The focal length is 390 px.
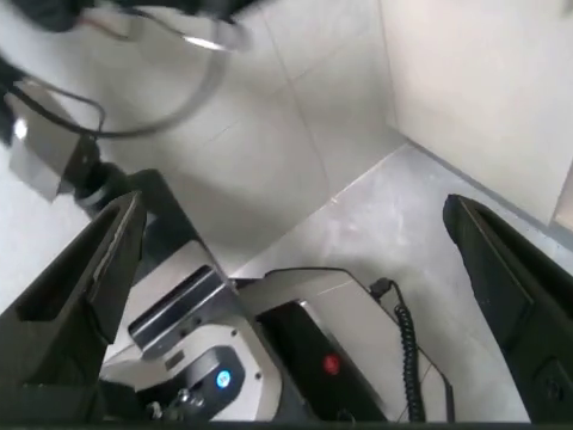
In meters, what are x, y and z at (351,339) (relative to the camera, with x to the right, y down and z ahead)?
(0.130, 0.249, 0.793)

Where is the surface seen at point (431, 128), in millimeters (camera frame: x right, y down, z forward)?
(311, -187, 856)

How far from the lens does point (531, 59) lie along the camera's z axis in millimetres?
526

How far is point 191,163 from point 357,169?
45.5 centimetres

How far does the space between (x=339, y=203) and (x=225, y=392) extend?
2.128ft

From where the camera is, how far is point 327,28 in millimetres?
736

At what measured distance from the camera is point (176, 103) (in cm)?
70.6

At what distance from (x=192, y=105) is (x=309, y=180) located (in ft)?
1.269

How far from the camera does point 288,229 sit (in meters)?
1.100

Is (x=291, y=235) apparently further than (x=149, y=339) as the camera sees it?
Yes

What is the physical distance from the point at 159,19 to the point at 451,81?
49.9cm

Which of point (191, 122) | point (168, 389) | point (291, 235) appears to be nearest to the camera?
point (168, 389)

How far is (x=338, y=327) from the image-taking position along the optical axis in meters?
0.807

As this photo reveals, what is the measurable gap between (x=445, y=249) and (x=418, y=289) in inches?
4.47

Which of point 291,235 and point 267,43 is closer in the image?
point 267,43

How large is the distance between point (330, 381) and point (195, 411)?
0.311 metres

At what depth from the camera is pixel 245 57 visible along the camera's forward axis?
0.690 metres

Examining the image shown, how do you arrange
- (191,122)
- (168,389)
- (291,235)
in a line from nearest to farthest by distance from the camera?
1. (168,389)
2. (191,122)
3. (291,235)

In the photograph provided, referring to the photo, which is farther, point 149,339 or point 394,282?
point 394,282

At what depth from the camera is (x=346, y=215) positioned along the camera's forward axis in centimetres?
104.4

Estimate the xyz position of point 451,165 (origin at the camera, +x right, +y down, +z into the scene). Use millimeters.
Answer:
(393, -119, 951)

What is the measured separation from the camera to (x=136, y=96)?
0.673 metres

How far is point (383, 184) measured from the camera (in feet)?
3.419
